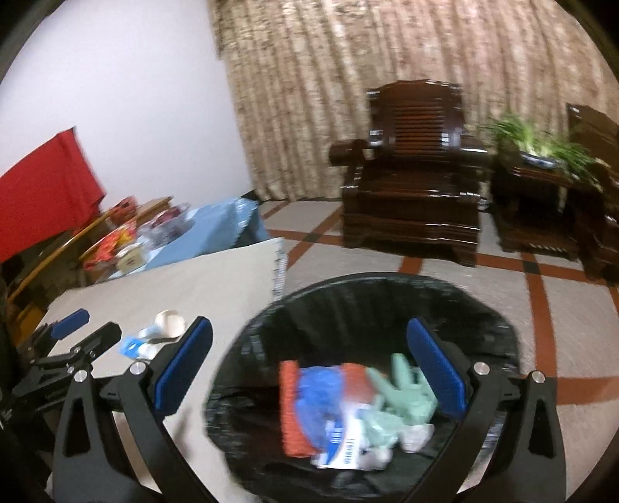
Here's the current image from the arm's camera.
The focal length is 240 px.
Comparing the spot at [437, 273] with the spot at [310, 328], the nearer to the camera is the spot at [310, 328].
The 3D distance between the spot at [437, 273] and the spot at [379, 214] comes to 43 centimetres.
The camera is separated from the spot at [187, 422] by 22 centimetres.
In this photo, of the spot at [379, 214] and the spot at [321, 131], the more distant one is the spot at [321, 131].
The Euclidean distance from the spot at [310, 328] to the spot at [152, 127] measures 219 centimetres.
Of the two, the spot at [113, 272] and the spot at [152, 127], the one nearest the camera is the spot at [113, 272].
